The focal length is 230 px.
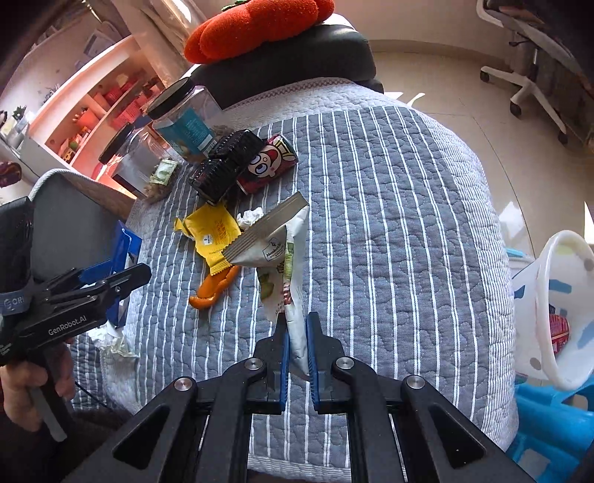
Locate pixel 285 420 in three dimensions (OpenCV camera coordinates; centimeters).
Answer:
(-1.3, 16.5, 19.6)

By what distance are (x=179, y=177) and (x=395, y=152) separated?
1.305ft

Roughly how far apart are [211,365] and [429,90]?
1159 mm

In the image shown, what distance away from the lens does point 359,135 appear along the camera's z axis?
0.944 ft

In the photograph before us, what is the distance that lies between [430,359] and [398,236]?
0.435ft

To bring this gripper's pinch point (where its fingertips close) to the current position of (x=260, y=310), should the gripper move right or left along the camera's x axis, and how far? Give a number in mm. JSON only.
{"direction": "left", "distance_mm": 44}

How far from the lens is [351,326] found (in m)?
0.214

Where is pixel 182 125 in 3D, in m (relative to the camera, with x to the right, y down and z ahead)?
(-0.181, -0.212, 0.277)

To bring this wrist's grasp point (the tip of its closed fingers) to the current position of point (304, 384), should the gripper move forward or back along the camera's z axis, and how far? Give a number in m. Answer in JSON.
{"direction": "forward", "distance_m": 0.077}

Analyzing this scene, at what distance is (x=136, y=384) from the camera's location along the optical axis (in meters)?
0.265

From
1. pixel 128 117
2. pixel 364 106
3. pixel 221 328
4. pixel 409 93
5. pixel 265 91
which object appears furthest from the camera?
pixel 128 117

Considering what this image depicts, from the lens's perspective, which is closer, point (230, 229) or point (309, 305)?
point (309, 305)

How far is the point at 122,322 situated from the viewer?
0.159 meters

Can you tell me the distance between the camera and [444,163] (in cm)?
23.6

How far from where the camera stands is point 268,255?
0.128 metres

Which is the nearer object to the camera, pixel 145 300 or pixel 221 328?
pixel 221 328

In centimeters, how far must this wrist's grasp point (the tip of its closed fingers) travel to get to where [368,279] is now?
12.4

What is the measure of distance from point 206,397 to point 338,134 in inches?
13.62

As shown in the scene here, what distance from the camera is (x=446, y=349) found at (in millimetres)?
175

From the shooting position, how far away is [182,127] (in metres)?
0.279

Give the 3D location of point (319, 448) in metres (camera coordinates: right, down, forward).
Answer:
(0.022, 0.191, 0.176)

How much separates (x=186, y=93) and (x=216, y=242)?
9.66 inches

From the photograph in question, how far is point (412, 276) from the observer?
0.698 feet

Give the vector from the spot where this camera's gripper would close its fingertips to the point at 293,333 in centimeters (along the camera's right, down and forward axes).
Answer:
(-0.3, -0.4, -2.9)

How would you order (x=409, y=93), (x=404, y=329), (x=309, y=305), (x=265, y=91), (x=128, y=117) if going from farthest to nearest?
(x=128, y=117) > (x=409, y=93) > (x=265, y=91) > (x=309, y=305) > (x=404, y=329)

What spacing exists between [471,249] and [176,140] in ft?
1.489
